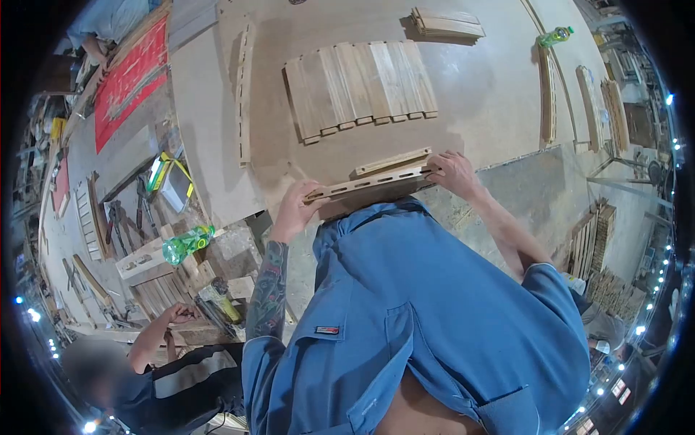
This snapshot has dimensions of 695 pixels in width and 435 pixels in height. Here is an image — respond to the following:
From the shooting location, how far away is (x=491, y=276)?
0.827ft

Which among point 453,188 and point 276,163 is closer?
point 453,188

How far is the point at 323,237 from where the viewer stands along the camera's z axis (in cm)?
59.7

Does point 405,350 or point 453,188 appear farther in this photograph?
point 453,188

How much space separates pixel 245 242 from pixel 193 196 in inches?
9.50

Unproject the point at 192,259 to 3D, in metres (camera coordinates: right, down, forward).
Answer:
(-0.547, 0.140, 0.603)

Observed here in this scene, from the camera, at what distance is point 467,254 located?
1.033 ft

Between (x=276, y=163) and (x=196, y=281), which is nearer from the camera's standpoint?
(x=276, y=163)

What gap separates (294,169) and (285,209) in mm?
143

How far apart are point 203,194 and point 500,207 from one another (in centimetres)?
77.3

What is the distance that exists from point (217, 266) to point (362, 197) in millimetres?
549

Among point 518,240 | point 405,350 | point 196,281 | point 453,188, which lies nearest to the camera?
point 405,350

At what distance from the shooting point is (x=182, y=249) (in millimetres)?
389

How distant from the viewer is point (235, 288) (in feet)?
2.046

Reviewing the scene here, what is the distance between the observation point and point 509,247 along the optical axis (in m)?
0.340

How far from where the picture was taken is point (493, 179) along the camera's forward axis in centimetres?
150.8

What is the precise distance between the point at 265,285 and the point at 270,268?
35 mm

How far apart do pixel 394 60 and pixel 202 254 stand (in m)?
0.852

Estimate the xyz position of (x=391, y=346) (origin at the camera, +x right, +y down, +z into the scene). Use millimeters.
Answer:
(37, 119, 180)

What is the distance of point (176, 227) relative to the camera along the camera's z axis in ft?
2.082

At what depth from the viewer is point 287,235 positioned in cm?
42.2

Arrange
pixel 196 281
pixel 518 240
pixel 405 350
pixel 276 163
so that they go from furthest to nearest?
pixel 196 281 > pixel 276 163 > pixel 518 240 > pixel 405 350

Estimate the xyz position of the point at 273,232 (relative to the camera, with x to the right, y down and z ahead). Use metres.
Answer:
(-0.160, 0.027, 0.432)
